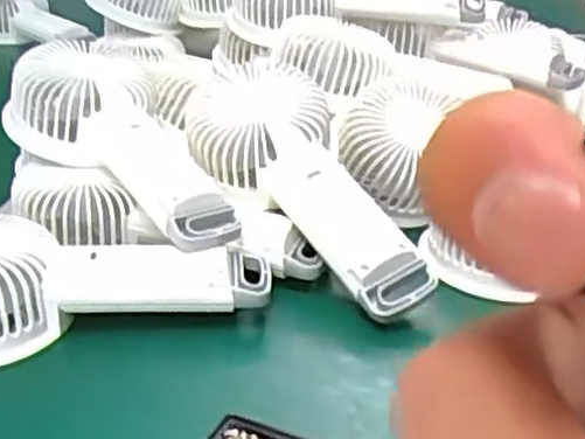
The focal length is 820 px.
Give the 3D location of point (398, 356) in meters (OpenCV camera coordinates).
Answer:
(0.049, 0.064, 0.382)

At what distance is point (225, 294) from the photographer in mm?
382

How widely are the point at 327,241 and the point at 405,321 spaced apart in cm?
5.6

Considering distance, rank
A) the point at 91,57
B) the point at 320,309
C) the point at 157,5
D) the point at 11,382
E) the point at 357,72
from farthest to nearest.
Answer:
the point at 157,5 > the point at 357,72 > the point at 91,57 > the point at 320,309 > the point at 11,382

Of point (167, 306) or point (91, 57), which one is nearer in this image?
point (167, 306)

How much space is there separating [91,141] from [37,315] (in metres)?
0.110

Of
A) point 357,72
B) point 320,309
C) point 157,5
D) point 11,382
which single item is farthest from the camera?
point 157,5

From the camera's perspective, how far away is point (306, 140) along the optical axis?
43.8 cm

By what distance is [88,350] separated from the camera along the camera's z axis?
0.380 metres

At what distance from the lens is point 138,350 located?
0.386m

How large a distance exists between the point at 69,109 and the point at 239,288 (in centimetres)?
14.5

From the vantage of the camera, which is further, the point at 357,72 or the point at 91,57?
the point at 357,72

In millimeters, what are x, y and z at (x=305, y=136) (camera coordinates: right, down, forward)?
(7, -45, 442)

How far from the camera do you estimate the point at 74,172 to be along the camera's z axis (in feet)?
1.466

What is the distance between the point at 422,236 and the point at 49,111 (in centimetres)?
21.8

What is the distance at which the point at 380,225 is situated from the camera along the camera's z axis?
16.06 inches

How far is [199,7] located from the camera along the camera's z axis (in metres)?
0.661

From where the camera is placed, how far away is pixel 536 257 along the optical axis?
8.6cm

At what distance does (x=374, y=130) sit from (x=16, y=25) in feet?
1.560

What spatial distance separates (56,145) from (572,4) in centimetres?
88.4

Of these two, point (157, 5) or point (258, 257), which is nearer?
point (258, 257)

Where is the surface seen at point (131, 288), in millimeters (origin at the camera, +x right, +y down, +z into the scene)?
(-75, 33, 380)

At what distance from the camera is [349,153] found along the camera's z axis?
1.540 feet
